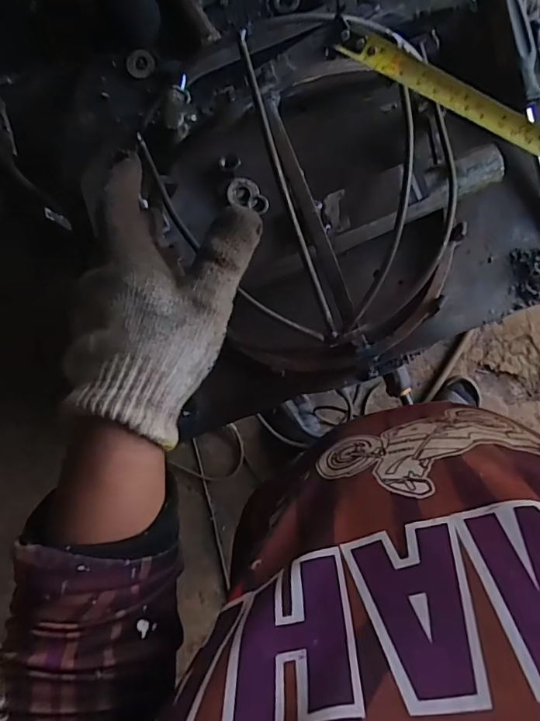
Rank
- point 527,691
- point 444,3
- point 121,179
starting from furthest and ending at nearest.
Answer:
point 444,3 → point 121,179 → point 527,691

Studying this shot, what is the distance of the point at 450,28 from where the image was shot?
0.400 m

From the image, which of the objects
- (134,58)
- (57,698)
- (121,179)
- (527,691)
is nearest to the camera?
(527,691)

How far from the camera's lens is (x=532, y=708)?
15.8cm

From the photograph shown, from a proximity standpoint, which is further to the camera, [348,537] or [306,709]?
[348,537]

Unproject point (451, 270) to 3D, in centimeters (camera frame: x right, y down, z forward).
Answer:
(14.8, -7.3, 40.7)

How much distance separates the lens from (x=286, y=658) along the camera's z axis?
0.648 ft

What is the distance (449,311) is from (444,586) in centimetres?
25.5

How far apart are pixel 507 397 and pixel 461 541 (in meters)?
1.100

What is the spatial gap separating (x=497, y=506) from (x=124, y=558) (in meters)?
0.180

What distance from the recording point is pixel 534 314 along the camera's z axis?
121.0 cm

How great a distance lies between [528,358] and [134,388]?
117.2 centimetres

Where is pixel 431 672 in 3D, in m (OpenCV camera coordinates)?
(0.057, 0.109, 0.176)

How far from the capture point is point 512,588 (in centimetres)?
19.4

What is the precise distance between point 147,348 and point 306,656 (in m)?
0.153

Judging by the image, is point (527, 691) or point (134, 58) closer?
point (527, 691)

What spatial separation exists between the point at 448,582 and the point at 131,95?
49.4cm

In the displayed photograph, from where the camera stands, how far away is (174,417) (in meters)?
0.264

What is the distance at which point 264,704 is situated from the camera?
0.599ft

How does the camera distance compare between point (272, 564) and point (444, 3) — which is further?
point (444, 3)

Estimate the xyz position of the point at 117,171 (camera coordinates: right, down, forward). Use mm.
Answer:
(-92, -114, 303)

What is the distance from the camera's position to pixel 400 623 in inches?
7.72

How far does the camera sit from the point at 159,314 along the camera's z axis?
258 mm
